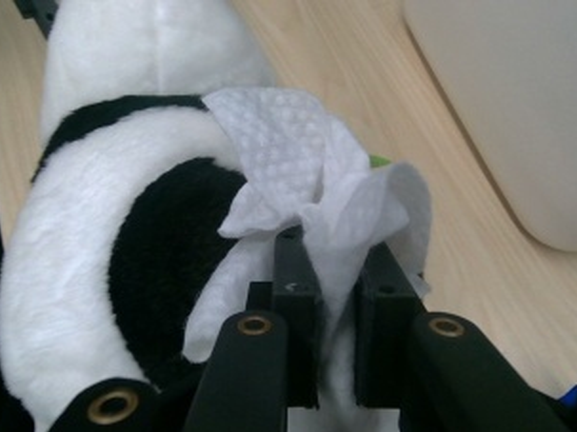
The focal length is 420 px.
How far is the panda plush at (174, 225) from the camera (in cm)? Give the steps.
True span ≈ 13.5 cm
Endpoints: (16, 225), (425, 225)
Span in the image = 425 - 16 = 409 px
Depth = focal length · true span / span in the image = 420 · 13.5 / 409 = 13.9 cm
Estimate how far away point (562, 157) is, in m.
0.214
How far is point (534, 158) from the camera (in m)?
0.234
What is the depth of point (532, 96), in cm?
22.2
